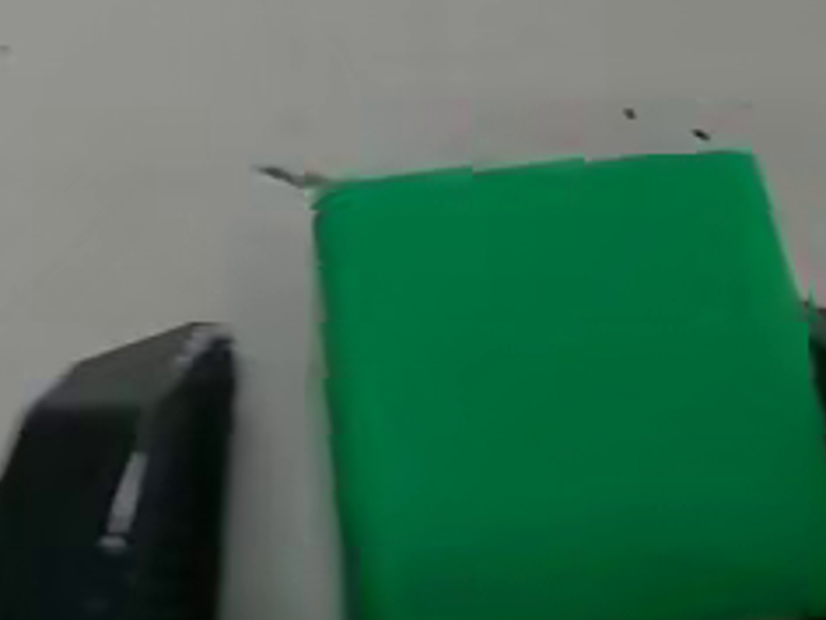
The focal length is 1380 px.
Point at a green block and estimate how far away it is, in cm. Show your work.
Location: (582, 460)
Opposite edges: (334, 453), (811, 376)
Size in the image = sqrt((811 - 334)^2 + (453 - 376)^2) = 483 px
Physical size ≈ 2.7 cm
Depth = focal length * physical size / size in the image = 1380 * 2.7 / 483 = 7.7 cm
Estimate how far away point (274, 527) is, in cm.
9.6
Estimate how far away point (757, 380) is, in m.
0.075
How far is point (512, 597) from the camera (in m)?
0.071
